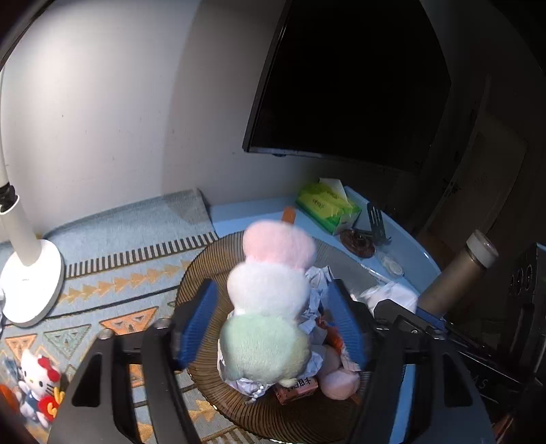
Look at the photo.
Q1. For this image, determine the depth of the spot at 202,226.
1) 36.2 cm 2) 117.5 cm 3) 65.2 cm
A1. 1

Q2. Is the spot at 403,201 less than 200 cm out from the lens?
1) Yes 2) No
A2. 1

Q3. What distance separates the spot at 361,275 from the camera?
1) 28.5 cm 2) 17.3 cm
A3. 1

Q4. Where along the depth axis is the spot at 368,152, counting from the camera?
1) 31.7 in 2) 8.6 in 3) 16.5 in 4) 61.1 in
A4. 3

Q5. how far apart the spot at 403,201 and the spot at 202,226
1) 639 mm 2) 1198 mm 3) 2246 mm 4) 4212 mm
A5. 2

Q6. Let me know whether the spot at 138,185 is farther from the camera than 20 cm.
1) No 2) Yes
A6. 2

